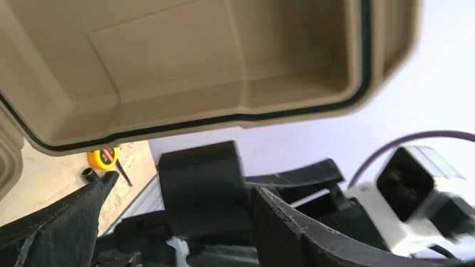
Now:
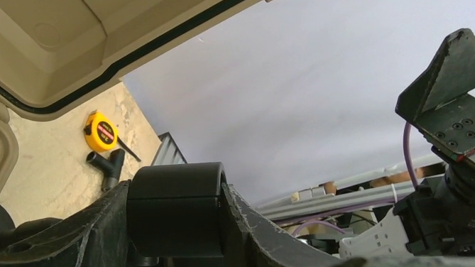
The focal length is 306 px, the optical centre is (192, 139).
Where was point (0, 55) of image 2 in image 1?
[31, 97]
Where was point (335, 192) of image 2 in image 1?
out of view
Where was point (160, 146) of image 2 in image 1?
[155, 176]
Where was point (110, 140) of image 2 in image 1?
[109, 161]
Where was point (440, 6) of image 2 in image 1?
[440, 131]
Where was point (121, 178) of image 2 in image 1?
[108, 197]
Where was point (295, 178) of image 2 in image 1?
hidden
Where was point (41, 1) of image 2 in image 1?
[77, 65]
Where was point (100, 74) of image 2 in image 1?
[102, 137]
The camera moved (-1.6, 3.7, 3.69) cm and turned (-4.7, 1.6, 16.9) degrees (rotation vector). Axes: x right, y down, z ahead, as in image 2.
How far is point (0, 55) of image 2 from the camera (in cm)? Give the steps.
Match in image 1: (31, 97)
Lens distortion: small
Without the rotation = (31, 97) rotated by (4.7, -1.6, -16.9) degrees = (9, 122)
Parallax in y = 122 - 55 = 67 px
Pixels from centre = 122 - 139 = -17 px
Depth = (focal length · move down - pixels from centre · move ahead) / parallax = (306 · 3.7 - (-17) · 3.69) / 67 = (1132.2 - (-62.73)) / 67 = 1194.93 / 67 = 17.8 cm
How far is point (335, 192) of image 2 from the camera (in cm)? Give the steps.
Match in image 1: out of view, so can't triangulate
Depth ≈ 73.3 cm
